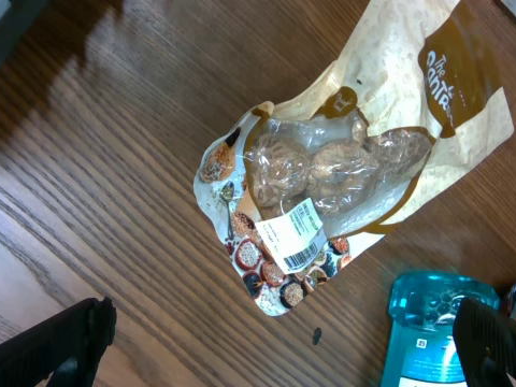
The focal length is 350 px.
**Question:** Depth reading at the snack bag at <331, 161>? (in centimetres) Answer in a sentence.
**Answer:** Relative to the camera, the snack bag at <331, 161> sits at a depth of 20.9 cm.

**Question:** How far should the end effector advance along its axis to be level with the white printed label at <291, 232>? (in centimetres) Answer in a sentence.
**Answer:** Depth-wise, along the approach, the white printed label at <291, 232> lies in front of the fingers by 11.3 cm.

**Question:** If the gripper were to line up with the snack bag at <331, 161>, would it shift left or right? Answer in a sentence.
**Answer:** For alignment with the snack bag at <331, 161>, the direction of travel is right.

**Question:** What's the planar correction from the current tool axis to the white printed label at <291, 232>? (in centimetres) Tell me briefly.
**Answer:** Move the gripper 0.6 cm right and 4.4 cm down.

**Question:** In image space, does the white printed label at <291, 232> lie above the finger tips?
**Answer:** Yes.

